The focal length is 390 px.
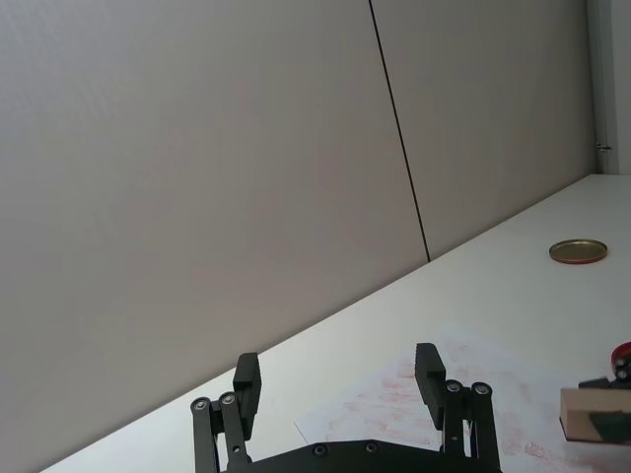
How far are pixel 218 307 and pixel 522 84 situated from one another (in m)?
0.606

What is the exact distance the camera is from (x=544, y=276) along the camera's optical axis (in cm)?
48.5

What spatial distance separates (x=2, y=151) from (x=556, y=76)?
2.683ft

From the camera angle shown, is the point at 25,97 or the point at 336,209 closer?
the point at 25,97

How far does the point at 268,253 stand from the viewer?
0.488 metres

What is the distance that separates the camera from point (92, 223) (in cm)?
39.5

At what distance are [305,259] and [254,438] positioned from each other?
22.3 centimetres

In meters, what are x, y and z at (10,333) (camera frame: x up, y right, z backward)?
(-0.100, -0.299, -0.374)

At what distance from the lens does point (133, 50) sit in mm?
390

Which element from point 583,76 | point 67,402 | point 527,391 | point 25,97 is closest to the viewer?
point 527,391

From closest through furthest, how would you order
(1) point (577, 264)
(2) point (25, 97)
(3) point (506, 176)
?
(2) point (25, 97) < (1) point (577, 264) < (3) point (506, 176)

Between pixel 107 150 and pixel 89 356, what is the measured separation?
218 millimetres

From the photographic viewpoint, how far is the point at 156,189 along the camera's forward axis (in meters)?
0.418

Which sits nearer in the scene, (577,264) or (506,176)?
(577,264)

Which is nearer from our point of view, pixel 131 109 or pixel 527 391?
pixel 527 391

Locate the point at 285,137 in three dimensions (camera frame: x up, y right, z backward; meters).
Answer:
(0.115, -0.039, -0.478)

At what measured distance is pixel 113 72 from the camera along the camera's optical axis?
15.16 inches

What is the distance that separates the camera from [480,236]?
641 mm

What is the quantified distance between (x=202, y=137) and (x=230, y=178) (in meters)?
0.055

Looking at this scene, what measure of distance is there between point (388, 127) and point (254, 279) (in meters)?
0.278

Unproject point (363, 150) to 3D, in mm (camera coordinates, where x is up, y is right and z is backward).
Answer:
(110, 63, -531)

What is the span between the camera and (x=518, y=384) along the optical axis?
0.333m

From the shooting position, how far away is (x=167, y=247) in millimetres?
432
